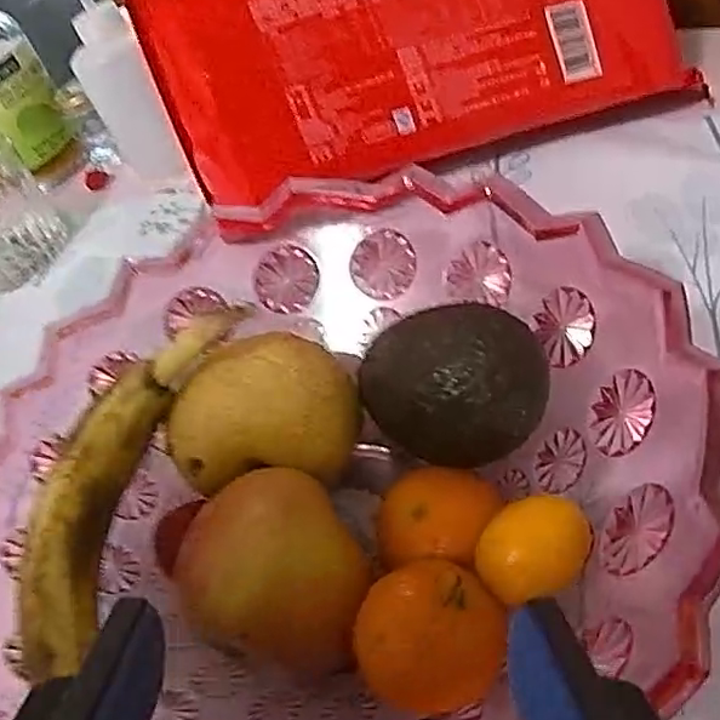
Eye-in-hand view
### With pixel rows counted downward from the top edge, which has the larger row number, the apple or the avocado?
The apple.

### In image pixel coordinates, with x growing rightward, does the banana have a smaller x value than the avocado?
Yes.

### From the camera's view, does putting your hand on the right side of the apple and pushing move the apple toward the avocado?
No.

